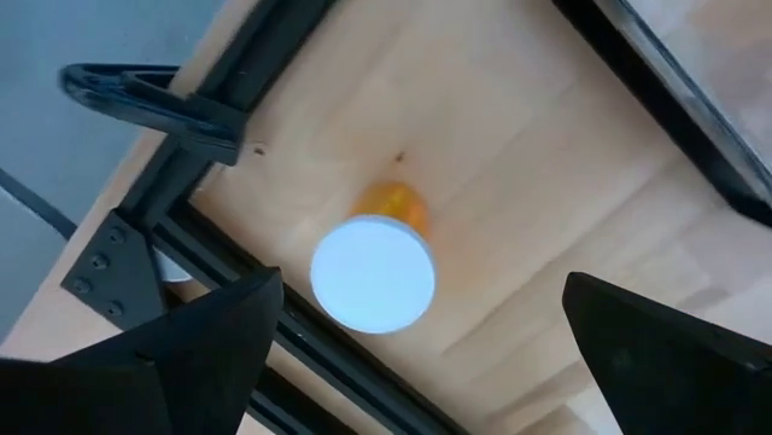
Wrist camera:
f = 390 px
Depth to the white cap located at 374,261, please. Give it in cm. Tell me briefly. 13.7 centimeters or so.
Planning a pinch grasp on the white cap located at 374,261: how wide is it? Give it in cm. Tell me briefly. Approximately 4.5 centimeters.
